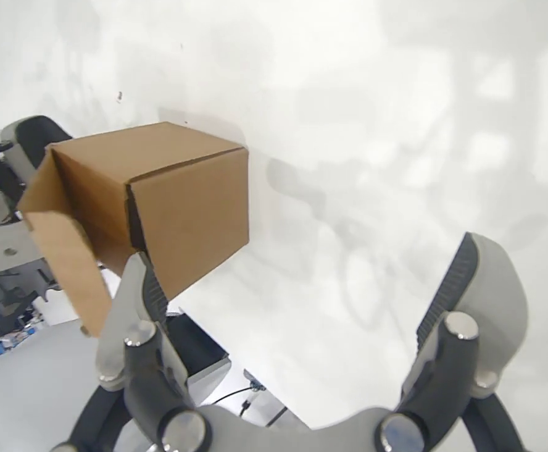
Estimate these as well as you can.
Question: the depth at pixel (130, 4) (mm)?
Answer: I'd say 192 millimetres.

Question: Distance, pixel (132, 15) to pixel (164, 392) (mm)?
Answer: I get 229 millimetres.

Question: Tell me how far into the scene pixel (105, 70) sits, measured from the camera. (in mm)
Answer: I'd say 237 millimetres.

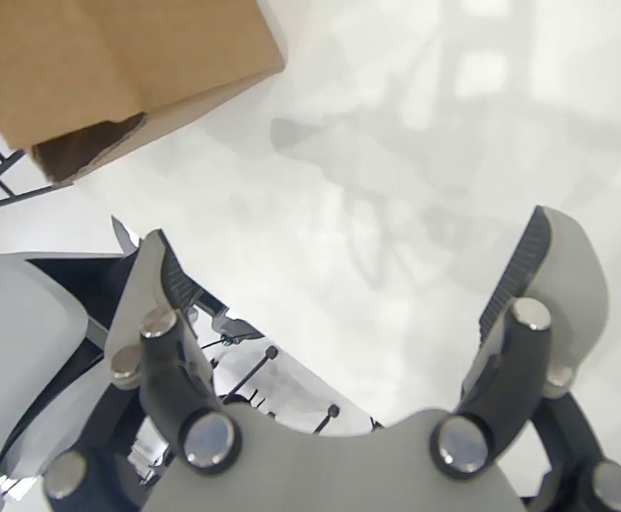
Question: the depth at pixel (432, 65) (mm)?
Answer: I'd say 120 millimetres.

Question: Distance, pixel (537, 302) to pixel (413, 137) (mm)?
Answer: I get 93 millimetres.

Question: Tell me how far into the scene pixel (537, 302) sits, measured from the camera. (in mm)
Answer: I'd say 71 millimetres.

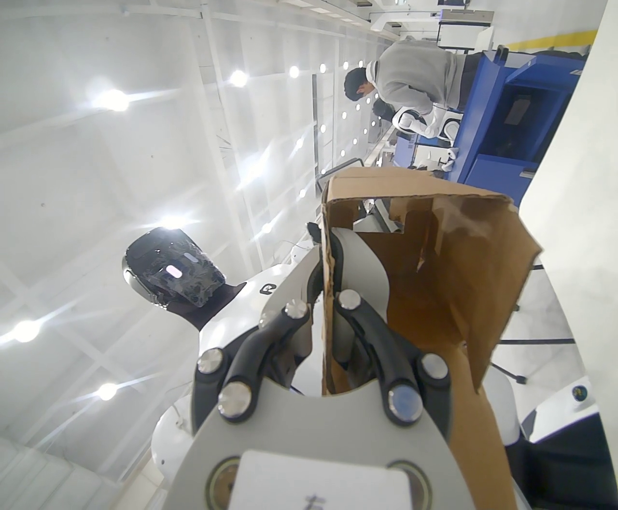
Question: the depth at pixel (219, 67) (mm)?
Answer: I'd say 3629 millimetres.

Question: Distance, pixel (133, 75) to pixel (219, 67) (mm)?
Answer: I get 1350 millimetres.

Question: Tell me how far into the scene pixel (523, 402) sits, measured from the camera. (in mm)
Answer: I'd say 1274 millimetres.

